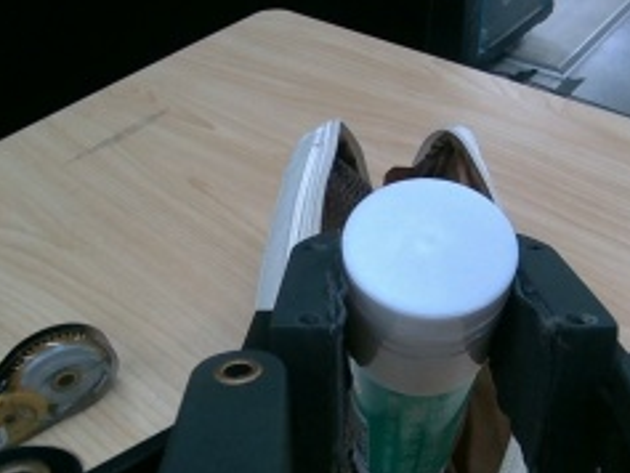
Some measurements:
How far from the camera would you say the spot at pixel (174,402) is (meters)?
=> 0.287 m.
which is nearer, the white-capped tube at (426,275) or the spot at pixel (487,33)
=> The white-capped tube at (426,275).
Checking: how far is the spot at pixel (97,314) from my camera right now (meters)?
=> 0.333 m.
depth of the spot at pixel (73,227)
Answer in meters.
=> 0.390 m.
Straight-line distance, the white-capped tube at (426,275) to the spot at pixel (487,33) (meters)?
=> 1.711 m.
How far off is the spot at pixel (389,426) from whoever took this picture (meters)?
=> 0.105 m.
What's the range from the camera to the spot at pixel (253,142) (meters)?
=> 0.442 m.
